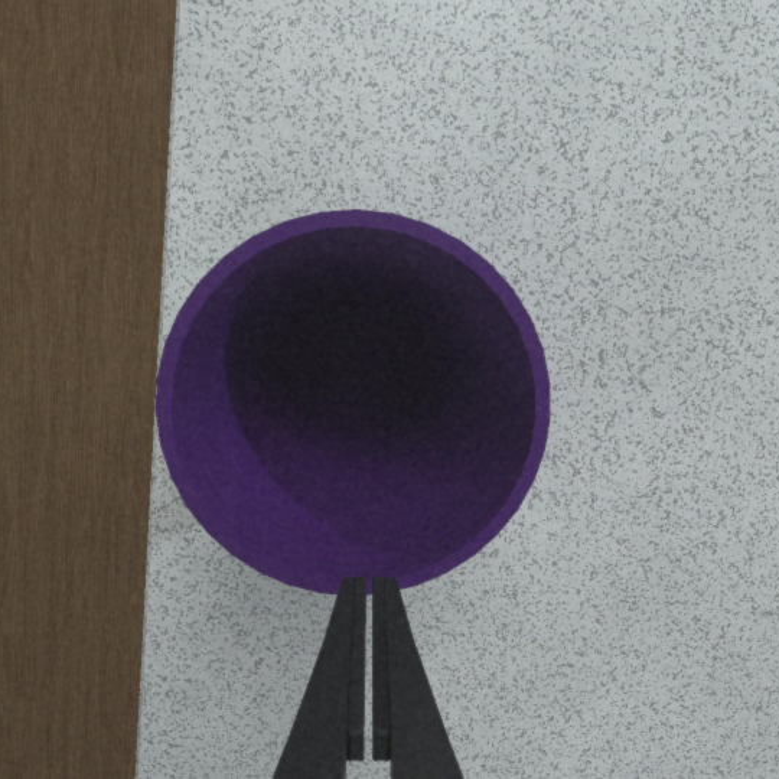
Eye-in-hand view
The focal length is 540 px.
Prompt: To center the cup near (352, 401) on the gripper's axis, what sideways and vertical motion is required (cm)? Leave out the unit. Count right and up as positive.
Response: -0.6, 1.1

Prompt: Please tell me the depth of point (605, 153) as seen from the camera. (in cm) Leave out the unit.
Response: 18.6

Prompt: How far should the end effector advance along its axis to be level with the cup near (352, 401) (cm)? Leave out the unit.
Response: 10.3

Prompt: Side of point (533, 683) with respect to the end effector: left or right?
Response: right

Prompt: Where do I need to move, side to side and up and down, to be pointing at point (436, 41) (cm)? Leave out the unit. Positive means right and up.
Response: 2.2, 13.2

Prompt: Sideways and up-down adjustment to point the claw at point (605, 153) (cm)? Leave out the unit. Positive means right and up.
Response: 8.1, 9.7

